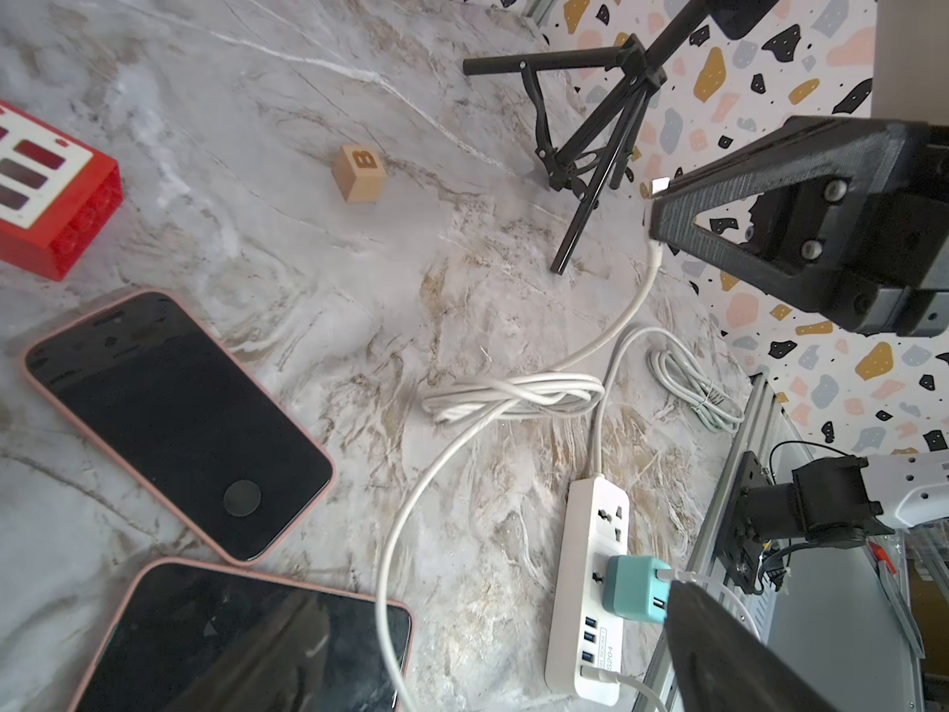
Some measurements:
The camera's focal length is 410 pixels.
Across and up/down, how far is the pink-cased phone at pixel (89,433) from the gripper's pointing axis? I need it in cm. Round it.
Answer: Left by 20cm, down by 3cm.
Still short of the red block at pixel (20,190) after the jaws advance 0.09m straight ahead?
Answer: Yes.
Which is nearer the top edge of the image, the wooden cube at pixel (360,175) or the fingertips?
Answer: The wooden cube at pixel (360,175).
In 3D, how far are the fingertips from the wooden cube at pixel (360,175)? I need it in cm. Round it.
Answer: Roughly 33cm.
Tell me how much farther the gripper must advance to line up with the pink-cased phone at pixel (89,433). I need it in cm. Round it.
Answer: Roughly 11cm.
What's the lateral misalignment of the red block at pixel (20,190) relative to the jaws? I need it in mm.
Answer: Left by 231mm.
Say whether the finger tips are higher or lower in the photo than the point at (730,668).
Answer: Higher.
